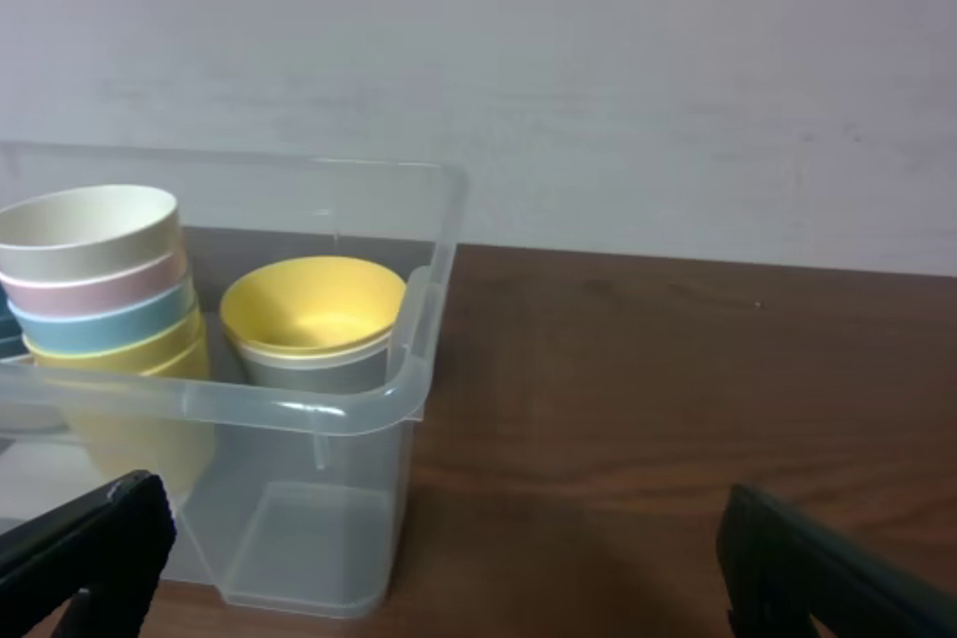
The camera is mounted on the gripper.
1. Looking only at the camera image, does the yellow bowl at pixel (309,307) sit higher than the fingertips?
Yes.
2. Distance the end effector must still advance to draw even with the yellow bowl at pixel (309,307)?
About 29.7 centimeters.
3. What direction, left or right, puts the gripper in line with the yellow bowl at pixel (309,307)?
Left!
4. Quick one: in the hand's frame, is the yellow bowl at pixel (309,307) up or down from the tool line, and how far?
Down by 9.0 centimeters.
